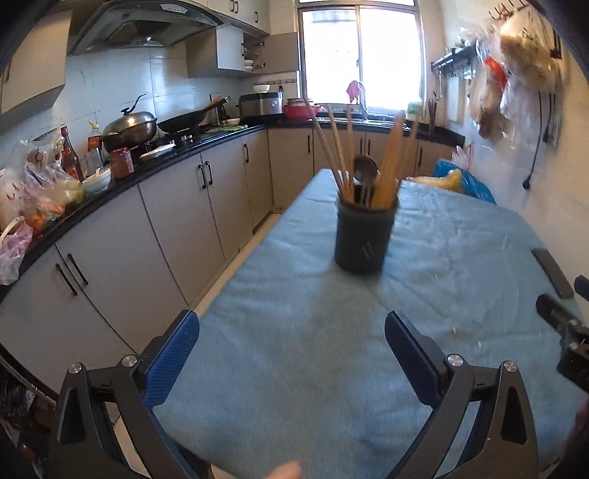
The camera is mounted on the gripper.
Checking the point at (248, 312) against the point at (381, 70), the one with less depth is the point at (248, 312).
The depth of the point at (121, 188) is 23 in.
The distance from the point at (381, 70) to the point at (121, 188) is 84 in.
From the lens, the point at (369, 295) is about 10 in away.
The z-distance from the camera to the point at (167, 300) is 36 in.
